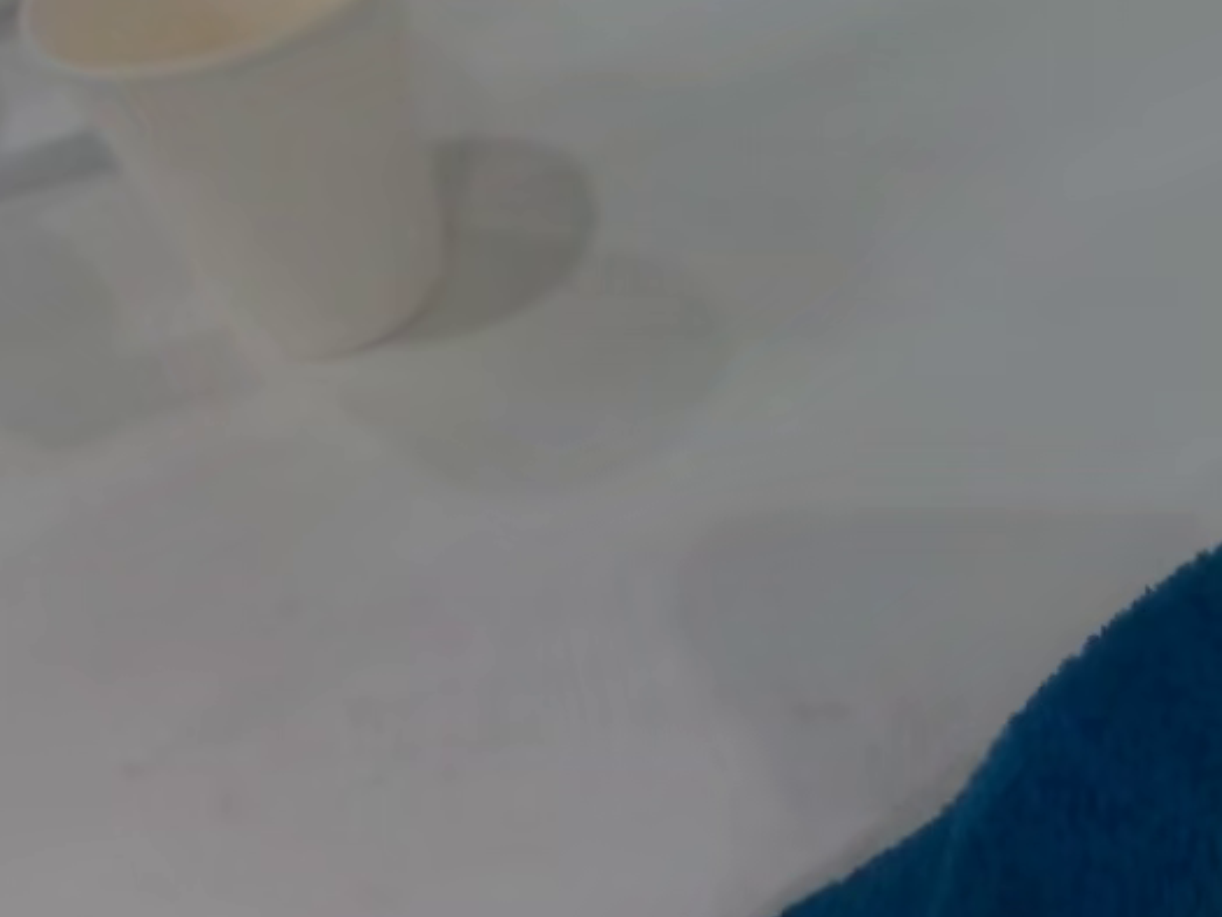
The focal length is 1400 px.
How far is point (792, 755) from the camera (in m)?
0.239
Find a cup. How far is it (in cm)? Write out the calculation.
Location: (243, 96)
Edge pixels: (103, 139), (411, 92)
Span in the image = sqrt((411 - 103)**2 + (139 - 92)**2) = 312 px
Real span ~ 6.0 cm
Depth = focal length * real span / span in the image = 1400 * 6.0 / 312 = 26.9 cm
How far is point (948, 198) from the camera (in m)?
0.330
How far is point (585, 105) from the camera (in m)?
0.369
